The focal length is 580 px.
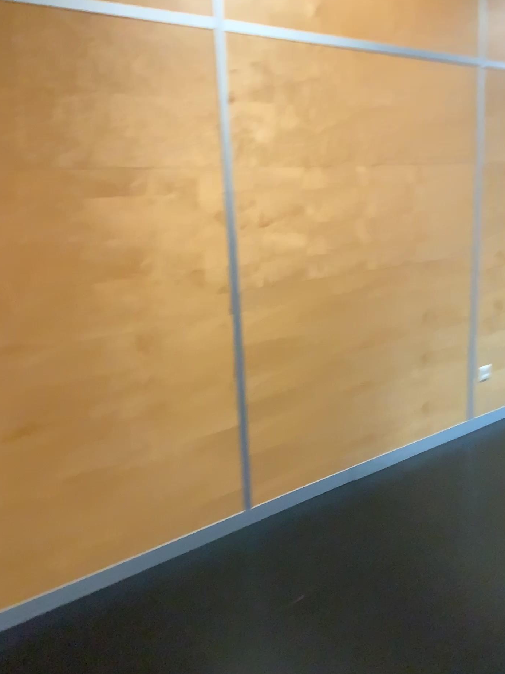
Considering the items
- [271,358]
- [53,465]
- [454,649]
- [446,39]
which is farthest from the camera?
[446,39]

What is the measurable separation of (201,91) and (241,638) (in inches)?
77.1

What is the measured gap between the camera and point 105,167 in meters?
2.02

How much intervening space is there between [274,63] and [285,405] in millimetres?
1475

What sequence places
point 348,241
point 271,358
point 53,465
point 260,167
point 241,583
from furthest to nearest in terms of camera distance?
1. point 348,241
2. point 271,358
3. point 260,167
4. point 241,583
5. point 53,465

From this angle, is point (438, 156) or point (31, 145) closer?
point (31, 145)

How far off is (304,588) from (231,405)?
780mm

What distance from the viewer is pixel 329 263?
2.73m

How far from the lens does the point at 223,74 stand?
2.25 m

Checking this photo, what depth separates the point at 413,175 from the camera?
118 inches

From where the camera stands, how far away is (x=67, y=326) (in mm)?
2022

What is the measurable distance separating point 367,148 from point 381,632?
6.75 feet

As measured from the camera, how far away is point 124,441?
7.29ft

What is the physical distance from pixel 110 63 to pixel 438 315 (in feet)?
7.14

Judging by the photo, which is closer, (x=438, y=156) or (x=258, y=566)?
(x=258, y=566)

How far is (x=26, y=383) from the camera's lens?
1966 millimetres

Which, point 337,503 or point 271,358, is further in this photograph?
point 337,503

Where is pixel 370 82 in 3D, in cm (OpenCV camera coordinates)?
(55, -119, 271)

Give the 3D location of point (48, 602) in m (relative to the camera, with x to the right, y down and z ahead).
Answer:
(-0.74, 0.96, 2.12)

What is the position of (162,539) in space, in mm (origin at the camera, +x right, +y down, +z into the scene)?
(-367, 827, 2385)

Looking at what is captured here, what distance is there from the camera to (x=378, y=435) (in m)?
3.13

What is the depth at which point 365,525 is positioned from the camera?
8.58 ft

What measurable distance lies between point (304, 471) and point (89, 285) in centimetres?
141
